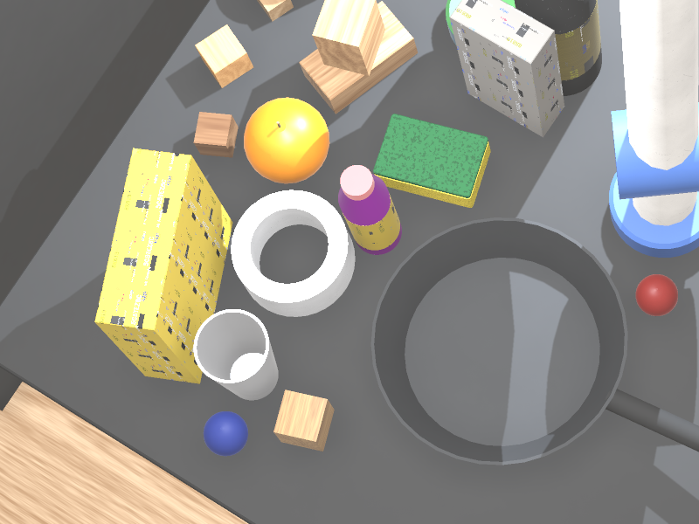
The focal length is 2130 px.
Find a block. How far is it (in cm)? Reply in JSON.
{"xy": [304, 420], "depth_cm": 199.2}
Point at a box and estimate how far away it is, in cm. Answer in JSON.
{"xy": [509, 62], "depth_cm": 194.6}
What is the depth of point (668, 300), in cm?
198.5
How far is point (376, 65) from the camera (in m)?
2.096
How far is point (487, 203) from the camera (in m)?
2.075
